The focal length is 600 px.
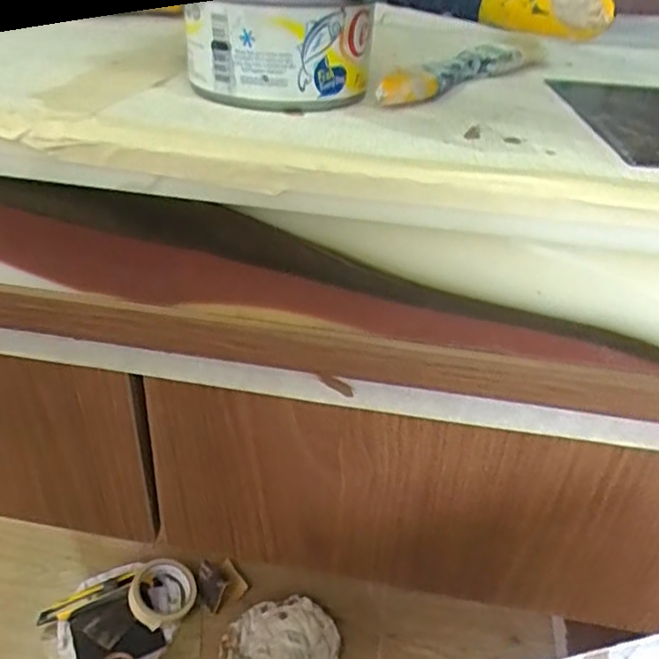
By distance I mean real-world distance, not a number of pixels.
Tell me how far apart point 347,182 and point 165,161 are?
0.209ft

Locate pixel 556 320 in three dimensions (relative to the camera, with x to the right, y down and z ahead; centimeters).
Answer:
(8.5, -0.3, 22.8)

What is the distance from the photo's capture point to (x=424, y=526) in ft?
1.02

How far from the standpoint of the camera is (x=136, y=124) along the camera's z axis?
0.21 metres

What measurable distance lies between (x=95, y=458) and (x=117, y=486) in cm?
2.2

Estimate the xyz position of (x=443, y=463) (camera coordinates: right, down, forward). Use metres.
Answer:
(0.053, 0.063, 0.284)

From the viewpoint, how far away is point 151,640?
887 millimetres

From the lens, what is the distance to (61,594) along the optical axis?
0.95 metres

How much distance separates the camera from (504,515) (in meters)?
0.30

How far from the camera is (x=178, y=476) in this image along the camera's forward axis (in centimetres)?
32.6

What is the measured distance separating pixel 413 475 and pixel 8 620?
0.90 meters

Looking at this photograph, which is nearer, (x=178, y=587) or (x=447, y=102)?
(x=447, y=102)

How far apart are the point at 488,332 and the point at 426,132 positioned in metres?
0.09

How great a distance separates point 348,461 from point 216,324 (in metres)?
0.10

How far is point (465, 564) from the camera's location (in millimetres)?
323

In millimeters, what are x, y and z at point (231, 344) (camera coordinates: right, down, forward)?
(-40, 6, 250)

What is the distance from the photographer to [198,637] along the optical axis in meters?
0.92

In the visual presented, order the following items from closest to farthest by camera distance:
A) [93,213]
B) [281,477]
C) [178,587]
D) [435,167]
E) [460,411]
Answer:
1. [435,167]
2. [93,213]
3. [460,411]
4. [281,477]
5. [178,587]

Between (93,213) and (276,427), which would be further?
(276,427)

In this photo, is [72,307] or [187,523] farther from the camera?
[187,523]

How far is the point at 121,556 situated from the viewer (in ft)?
3.32

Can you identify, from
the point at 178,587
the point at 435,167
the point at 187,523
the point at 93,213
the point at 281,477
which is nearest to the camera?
the point at 435,167

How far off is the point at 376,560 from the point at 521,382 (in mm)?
146
